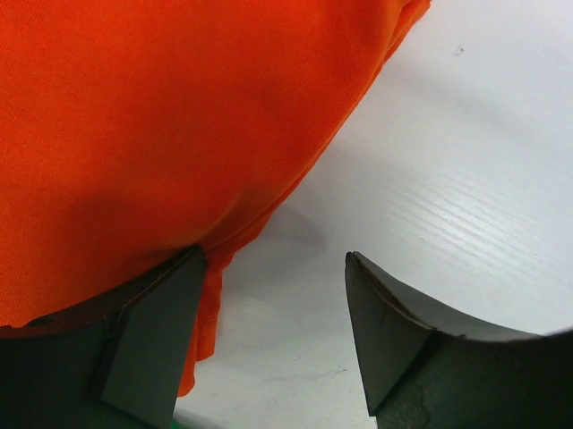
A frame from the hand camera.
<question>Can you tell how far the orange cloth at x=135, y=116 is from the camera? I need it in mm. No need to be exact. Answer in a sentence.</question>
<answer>The camera is 117 mm from the orange cloth at x=135, y=116.</answer>
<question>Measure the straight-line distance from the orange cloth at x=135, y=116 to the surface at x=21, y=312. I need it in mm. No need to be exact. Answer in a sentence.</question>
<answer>I get 81 mm.</answer>
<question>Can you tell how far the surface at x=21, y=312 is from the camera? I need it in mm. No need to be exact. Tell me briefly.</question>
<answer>Estimated at 124 mm.</answer>
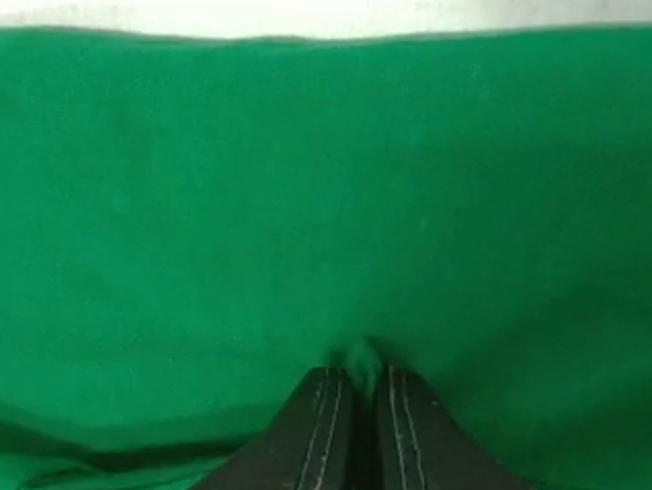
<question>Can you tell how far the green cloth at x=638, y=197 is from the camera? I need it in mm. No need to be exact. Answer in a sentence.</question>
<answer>The camera is 123 mm from the green cloth at x=638, y=197.</answer>
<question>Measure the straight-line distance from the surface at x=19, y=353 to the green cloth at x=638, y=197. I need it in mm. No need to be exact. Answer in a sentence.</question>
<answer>I get 119 mm.</answer>
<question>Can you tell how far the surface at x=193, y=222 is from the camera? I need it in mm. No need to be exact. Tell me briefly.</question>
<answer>Estimated at 143 mm.</answer>
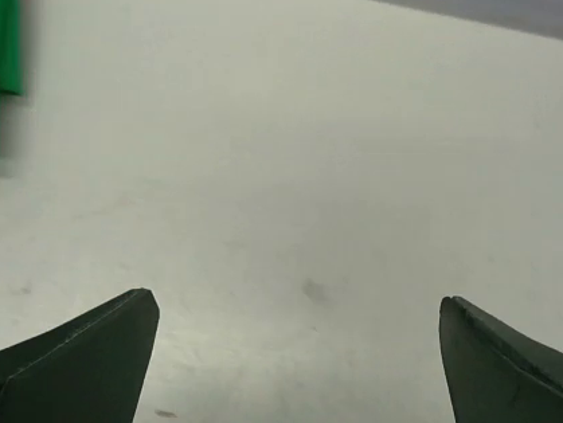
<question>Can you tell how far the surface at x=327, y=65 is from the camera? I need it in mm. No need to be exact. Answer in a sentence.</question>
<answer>The camera is 435 mm from the surface at x=327, y=65.</answer>
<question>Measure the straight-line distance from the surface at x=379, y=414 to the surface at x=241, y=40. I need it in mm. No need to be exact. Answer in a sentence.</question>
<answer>I get 304 mm.</answer>
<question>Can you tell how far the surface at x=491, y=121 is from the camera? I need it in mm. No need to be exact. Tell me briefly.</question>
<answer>Estimated at 436 mm.</answer>
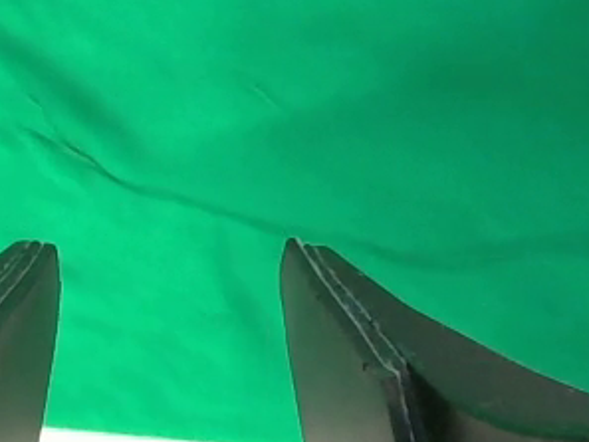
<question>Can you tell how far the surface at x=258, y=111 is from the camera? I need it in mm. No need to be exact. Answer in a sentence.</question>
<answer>The camera is 209 mm from the surface at x=258, y=111.</answer>
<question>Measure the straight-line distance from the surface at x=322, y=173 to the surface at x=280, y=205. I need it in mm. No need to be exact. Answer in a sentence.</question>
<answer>I get 15 mm.</answer>
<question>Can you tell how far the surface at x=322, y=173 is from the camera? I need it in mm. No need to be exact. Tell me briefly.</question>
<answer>Estimated at 212 mm.</answer>
